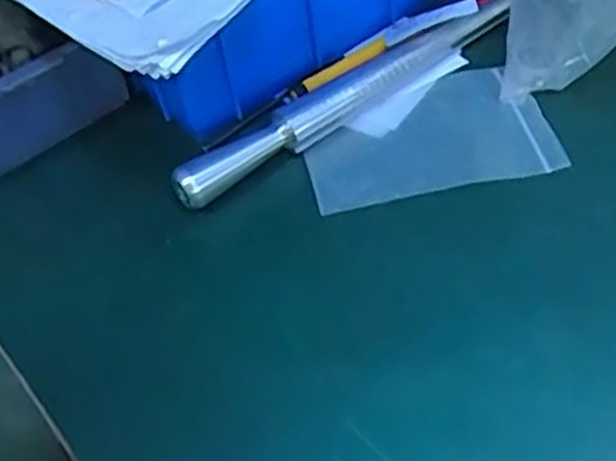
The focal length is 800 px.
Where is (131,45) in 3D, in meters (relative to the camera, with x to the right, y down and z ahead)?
(-0.070, -0.074, 0.321)

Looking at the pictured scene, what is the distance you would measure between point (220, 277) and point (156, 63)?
0.109 metres

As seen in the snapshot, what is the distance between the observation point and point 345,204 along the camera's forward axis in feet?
1.248

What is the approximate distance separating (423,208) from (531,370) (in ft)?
0.305

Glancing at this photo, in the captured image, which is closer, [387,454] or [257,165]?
[387,454]

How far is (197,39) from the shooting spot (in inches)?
12.64

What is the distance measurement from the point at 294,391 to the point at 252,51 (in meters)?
0.172

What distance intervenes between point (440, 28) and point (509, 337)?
0.589 ft

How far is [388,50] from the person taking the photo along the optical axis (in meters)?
0.429

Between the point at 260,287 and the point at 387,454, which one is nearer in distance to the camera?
the point at 387,454

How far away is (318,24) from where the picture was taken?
0.419m

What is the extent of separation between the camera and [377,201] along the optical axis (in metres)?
0.380

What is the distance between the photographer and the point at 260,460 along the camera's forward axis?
0.310 meters

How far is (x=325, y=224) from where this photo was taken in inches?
14.78

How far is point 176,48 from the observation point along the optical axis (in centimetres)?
31.6

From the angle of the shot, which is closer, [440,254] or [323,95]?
[440,254]

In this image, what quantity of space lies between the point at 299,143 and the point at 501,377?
0.504 feet

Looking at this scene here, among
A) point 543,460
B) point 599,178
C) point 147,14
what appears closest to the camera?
point 543,460

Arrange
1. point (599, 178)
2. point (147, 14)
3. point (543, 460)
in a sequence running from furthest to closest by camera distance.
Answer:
1. point (599, 178)
2. point (147, 14)
3. point (543, 460)

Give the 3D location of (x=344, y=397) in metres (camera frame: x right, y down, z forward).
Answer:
(0.015, 0.067, 0.320)

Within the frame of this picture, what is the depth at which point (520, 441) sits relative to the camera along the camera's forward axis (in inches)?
12.00

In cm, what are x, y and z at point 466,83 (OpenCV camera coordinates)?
(8.4, -7.8, 42.2)

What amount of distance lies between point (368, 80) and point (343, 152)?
4.1 centimetres
